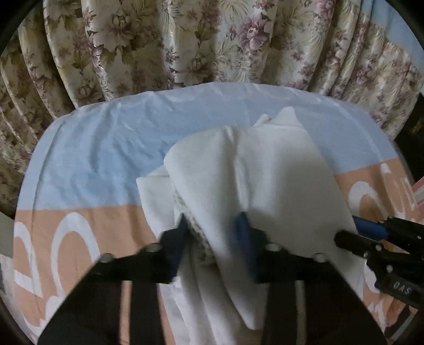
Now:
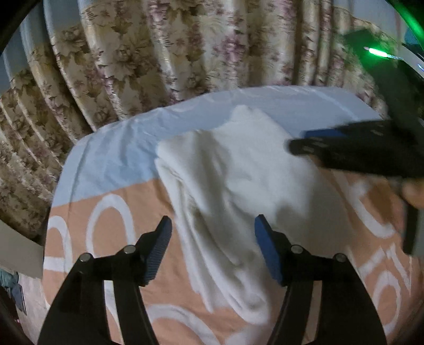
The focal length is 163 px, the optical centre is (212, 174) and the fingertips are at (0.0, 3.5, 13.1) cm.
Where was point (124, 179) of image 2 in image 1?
[92, 194]
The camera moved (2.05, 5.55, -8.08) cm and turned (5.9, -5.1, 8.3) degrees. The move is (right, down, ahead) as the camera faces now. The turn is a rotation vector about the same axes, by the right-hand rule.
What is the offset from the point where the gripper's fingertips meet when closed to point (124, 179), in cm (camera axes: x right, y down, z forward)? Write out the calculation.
Match in image 1: (92, 194)
Lens distortion: too large to triangulate
Estimated depth ≈ 25.8 cm
Right of the camera ≈ -15.4 cm
Down from the camera ≈ 1.0 cm
From the fingertips = (right, down, depth) - fingertips = (-15.4, 1.0, 25.8) - (0.0, 3.5, 13.1) = (-15.4, -2.5, 12.7) cm
Between the fingers? no
